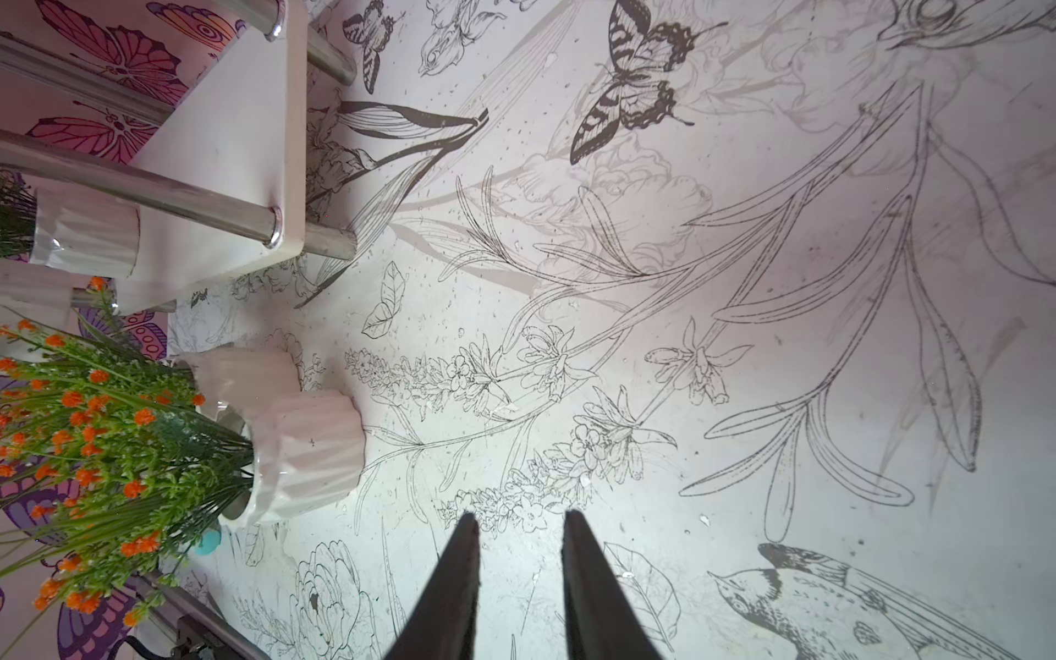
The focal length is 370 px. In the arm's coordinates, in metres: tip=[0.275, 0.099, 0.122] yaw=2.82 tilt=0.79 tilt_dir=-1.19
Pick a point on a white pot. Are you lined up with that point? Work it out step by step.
White pot: pixel (306, 432)
Where the gripper would land if lowered straight down: (642, 451)
Gap right in the picture ≈ -0.235 m
Gap up in the picture ≈ -0.006 m, after correcting for the viewing angle (in raw pixels, the point is above the landing spot)
Picture right, in the arm's axes = (cos(yaw), sin(yaw)) = (cos(2.82), sin(2.82)) = (-0.949, 0.316)
Picture up, in the arm's axes = (-sin(yaw), cos(yaw)) = (-0.316, -0.949)
Move = gap right × picture right + gap up × picture up = -0.235 × (-0.949, 0.316) + (-0.006) × (-0.316, -0.949) = (0.225, -0.069) m
Target = tip + move = (0.275, 0.099) + (0.225, -0.069) = (0.500, 0.030) m
Length of the move = √(0.225² + (-0.069)²) = 0.235 m
Lined up (within 0.02 m)? 0.235 ≥ 0.02, so no
